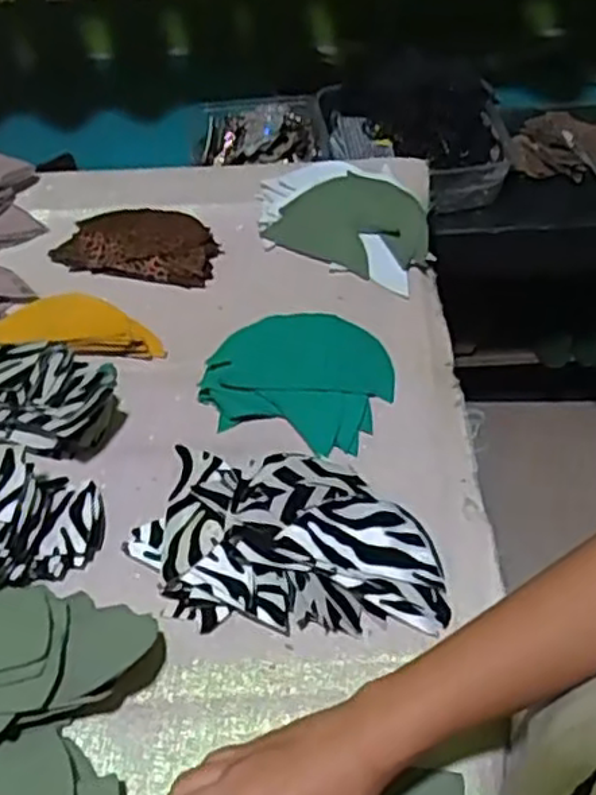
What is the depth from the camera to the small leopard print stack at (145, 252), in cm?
73.0
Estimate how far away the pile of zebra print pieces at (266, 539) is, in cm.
53.5
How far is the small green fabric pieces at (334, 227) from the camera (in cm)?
72.8
